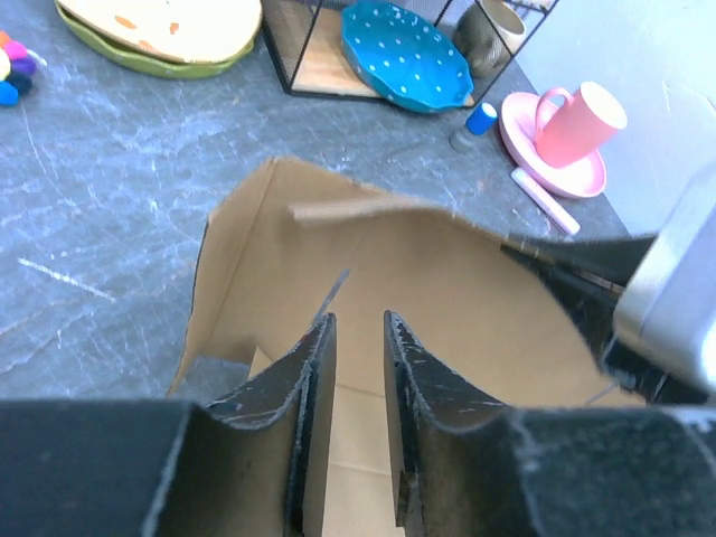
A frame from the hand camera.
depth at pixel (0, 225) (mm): 306
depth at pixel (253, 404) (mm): 76
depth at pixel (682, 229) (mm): 124
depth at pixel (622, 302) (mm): 136
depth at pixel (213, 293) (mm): 249
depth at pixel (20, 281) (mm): 295
